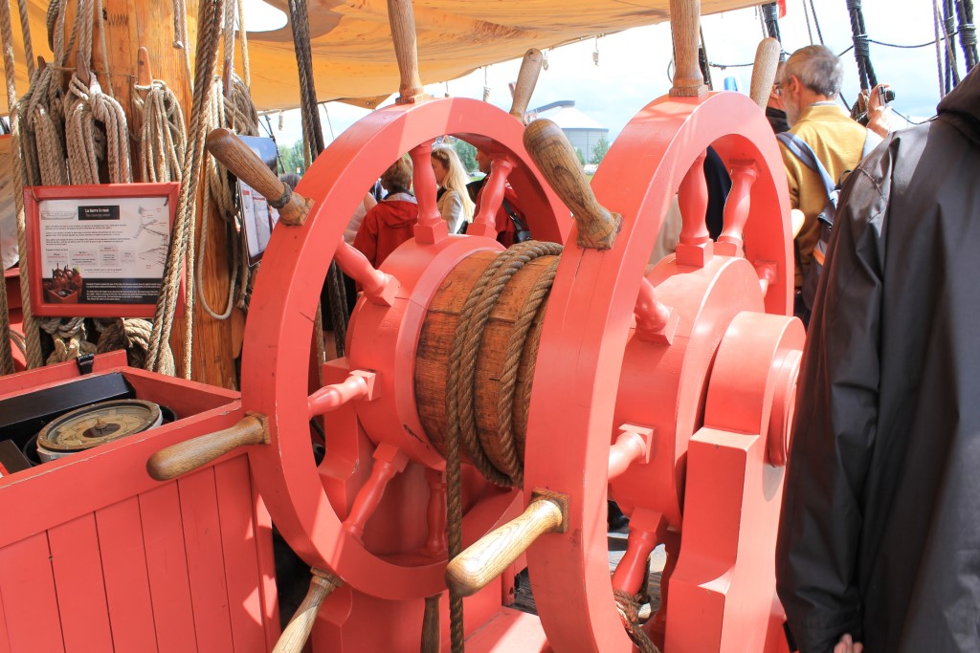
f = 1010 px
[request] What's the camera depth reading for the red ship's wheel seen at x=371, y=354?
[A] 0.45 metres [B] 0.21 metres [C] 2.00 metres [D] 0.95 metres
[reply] C
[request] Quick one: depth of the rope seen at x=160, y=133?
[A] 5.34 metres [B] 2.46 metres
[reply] B
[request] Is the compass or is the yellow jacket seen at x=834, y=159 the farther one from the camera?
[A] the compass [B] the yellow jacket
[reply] B
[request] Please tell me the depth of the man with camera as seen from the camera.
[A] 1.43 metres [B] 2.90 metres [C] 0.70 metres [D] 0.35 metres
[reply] B
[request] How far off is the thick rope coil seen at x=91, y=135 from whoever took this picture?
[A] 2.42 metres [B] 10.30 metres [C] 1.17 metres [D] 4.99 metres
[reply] A
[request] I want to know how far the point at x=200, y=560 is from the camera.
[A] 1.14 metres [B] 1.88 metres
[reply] B
